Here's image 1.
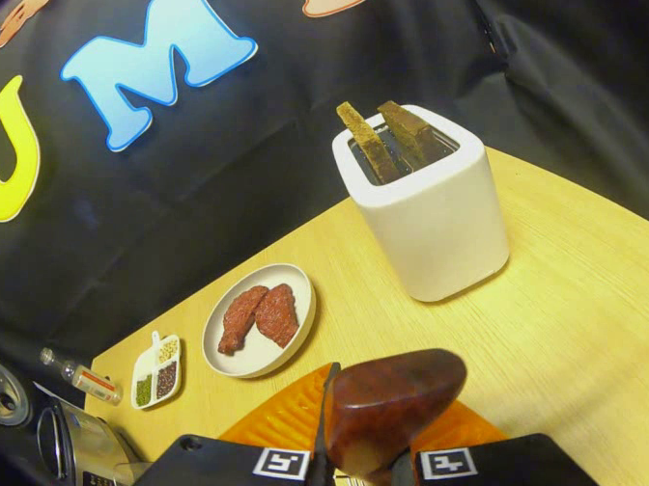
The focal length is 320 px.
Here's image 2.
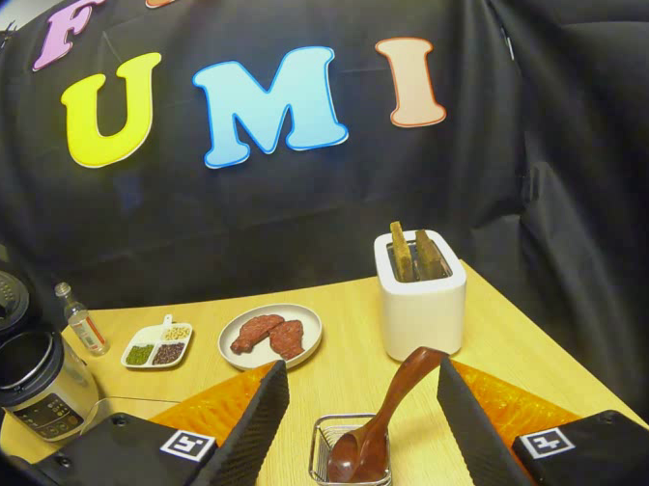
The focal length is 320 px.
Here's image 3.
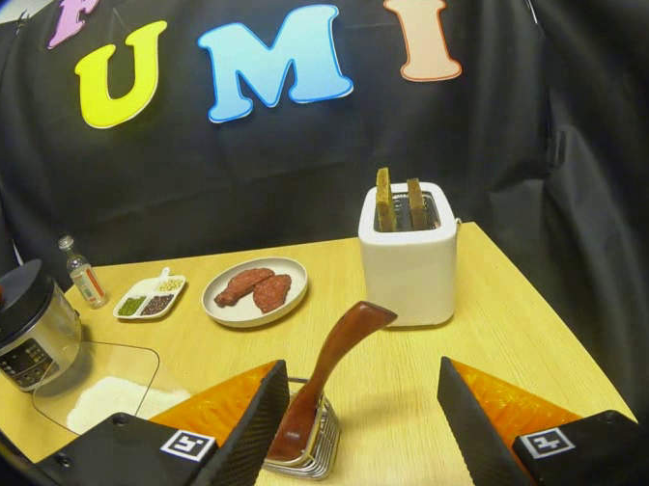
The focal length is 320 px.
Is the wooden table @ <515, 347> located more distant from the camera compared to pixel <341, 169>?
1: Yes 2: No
2
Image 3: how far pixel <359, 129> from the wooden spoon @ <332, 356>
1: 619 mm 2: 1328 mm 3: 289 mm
1
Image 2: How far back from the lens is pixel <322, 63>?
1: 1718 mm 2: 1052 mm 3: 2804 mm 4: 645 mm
4
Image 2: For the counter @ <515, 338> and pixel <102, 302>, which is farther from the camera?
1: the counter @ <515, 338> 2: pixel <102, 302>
2
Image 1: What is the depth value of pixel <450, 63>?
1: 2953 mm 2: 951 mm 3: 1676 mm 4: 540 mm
4
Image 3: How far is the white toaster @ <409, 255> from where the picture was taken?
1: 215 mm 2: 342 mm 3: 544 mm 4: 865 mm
2
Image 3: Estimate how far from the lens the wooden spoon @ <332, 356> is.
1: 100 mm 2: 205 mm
2
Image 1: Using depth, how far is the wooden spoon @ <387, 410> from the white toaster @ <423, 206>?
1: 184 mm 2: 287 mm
1
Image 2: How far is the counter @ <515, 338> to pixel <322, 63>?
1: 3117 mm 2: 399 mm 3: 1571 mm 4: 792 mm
4
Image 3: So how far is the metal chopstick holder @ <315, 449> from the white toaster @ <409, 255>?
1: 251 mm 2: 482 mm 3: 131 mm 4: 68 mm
1
